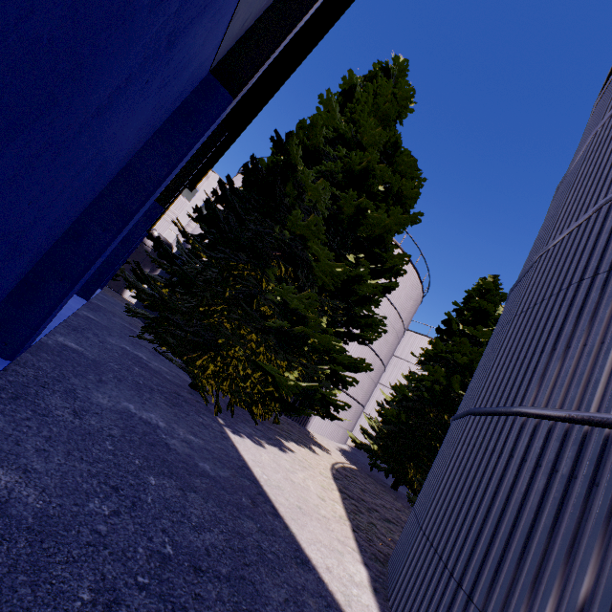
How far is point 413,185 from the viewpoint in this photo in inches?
521

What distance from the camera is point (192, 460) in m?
4.53

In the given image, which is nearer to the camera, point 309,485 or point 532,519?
point 532,519

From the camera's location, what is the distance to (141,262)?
94.3 feet

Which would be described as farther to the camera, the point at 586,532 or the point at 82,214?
the point at 82,214

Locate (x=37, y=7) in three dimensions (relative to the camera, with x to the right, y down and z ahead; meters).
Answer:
(-1.10, -1.22, 1.25)

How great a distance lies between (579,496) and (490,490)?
99 cm

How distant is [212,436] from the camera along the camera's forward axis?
609 cm

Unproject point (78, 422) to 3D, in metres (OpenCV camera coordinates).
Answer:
(-2.72, 1.39, 3.67)

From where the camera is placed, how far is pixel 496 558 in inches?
105

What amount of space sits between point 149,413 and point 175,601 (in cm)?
352

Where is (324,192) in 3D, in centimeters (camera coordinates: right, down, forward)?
(49, -296, 800)

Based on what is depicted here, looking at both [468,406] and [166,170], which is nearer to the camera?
[166,170]

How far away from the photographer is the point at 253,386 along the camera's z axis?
7.45 m

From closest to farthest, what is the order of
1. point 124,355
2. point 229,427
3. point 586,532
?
point 586,532, point 229,427, point 124,355

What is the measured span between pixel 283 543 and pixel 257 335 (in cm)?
544

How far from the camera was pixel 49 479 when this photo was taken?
2.56 metres

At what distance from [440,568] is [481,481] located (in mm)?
1018

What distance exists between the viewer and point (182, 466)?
4168 millimetres

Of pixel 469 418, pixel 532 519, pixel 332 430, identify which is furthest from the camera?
pixel 332 430

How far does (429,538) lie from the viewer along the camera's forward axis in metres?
3.87

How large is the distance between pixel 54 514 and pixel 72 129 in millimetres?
2855

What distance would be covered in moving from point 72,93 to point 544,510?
460cm
